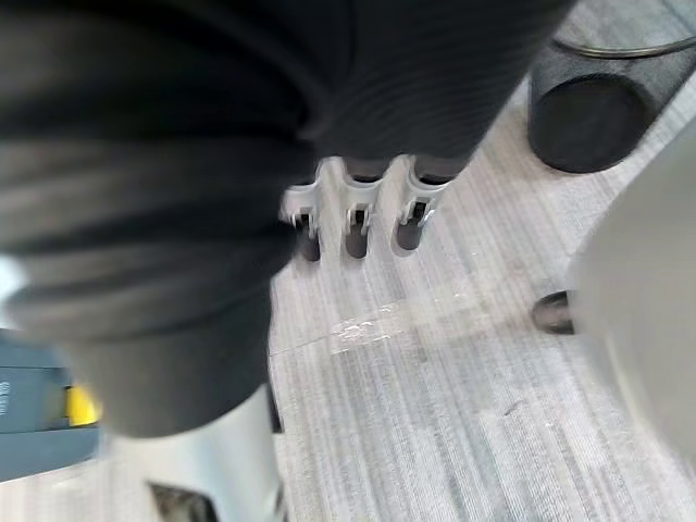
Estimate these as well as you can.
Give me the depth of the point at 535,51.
approximately 6.0 cm
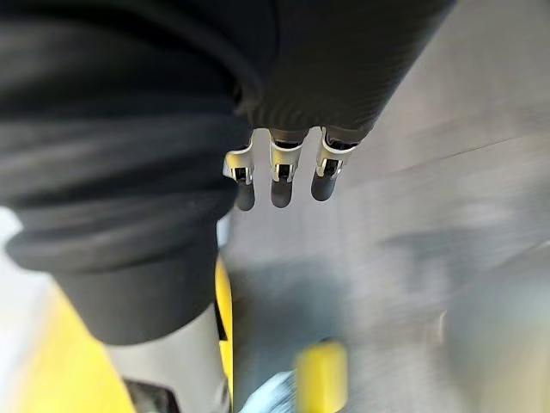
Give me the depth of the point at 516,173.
approximately 45.5 cm
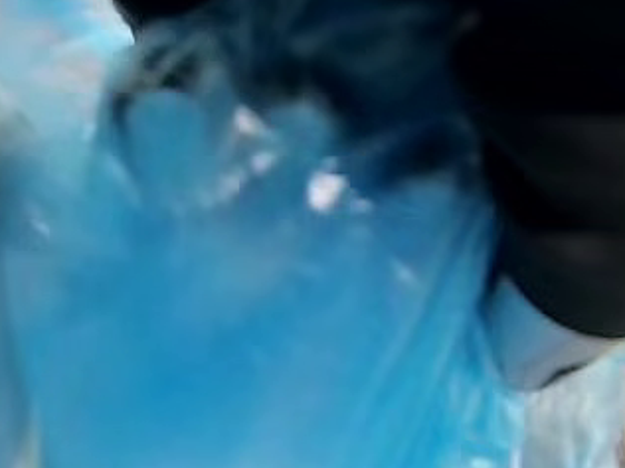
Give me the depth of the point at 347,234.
approximately 7.7 cm
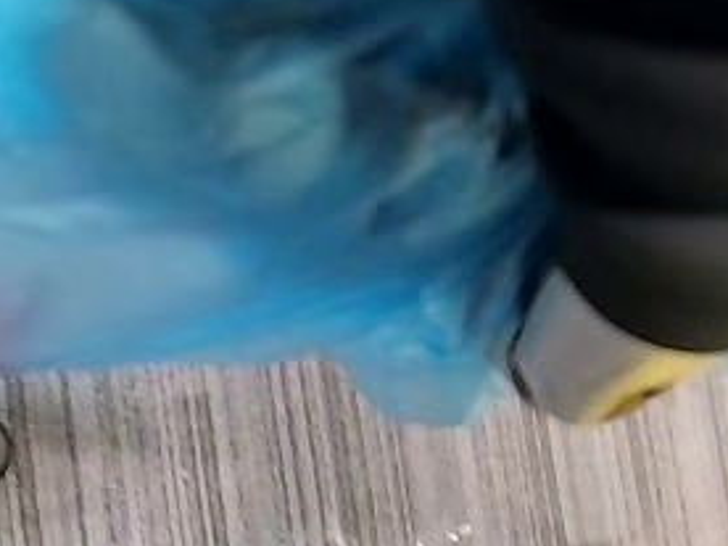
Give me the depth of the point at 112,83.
approximately 7.9 cm
